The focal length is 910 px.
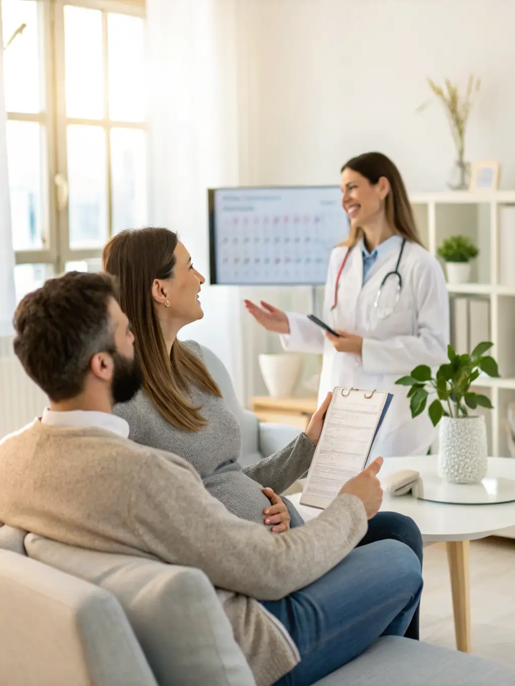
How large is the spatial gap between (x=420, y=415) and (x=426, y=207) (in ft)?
4.14

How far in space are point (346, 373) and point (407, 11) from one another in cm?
191

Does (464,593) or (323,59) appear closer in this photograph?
(464,593)

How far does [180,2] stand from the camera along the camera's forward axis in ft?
13.9

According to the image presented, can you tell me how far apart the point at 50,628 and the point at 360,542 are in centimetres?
93

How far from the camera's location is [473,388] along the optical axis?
3.85 meters

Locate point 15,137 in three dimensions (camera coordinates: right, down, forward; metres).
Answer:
(-1.05, -0.89, 3.96)

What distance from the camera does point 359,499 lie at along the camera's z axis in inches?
64.6

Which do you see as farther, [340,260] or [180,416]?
[340,260]

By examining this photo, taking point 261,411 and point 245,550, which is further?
point 261,411

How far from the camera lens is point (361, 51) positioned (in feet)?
14.1

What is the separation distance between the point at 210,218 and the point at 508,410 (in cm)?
151

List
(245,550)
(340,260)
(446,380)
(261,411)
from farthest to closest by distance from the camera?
1. (261,411)
2. (340,260)
3. (446,380)
4. (245,550)

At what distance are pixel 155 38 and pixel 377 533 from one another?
3.00m

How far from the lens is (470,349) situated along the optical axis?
3770 mm

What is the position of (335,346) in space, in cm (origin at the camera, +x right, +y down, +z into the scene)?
(26, 1, 303)

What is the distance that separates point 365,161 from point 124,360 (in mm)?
1825

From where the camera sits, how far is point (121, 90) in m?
4.34

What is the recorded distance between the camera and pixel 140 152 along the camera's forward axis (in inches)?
176

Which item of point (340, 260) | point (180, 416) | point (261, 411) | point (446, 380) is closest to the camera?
point (180, 416)

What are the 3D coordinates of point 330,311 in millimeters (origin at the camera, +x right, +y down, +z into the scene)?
(263, -115, 3311)

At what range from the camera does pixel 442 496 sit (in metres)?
2.34

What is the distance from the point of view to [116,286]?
5.00 ft
